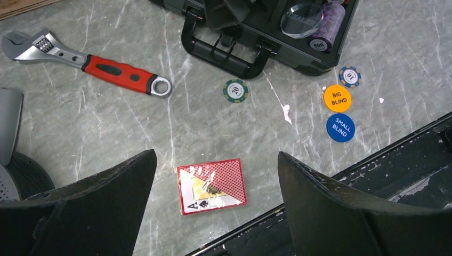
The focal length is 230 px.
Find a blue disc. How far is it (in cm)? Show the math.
Pixel: (339, 122)
Opposite edges: (330, 117), (351, 138)
Apparent size = sqrt((351 - 330)^2 + (138 - 117)^2) = 30 px
Real size: about 4.9 cm
Depth = focal length * real size / apparent size = 230 * 4.9 / 30 = 37.6 cm
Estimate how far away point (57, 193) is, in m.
0.078
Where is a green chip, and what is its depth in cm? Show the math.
Pixel: (234, 89)
Opposite edges: (226, 82), (244, 100)
Apparent size = sqrt((244 - 226)^2 + (100 - 82)^2) = 25 px
Real size: about 4.1 cm
Depth = focal length * real size / apparent size = 230 * 4.1 / 25 = 37.7 cm
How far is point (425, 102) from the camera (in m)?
0.408
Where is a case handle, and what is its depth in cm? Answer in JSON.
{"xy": [243, 69], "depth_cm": 36.0}
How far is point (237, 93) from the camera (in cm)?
37.0
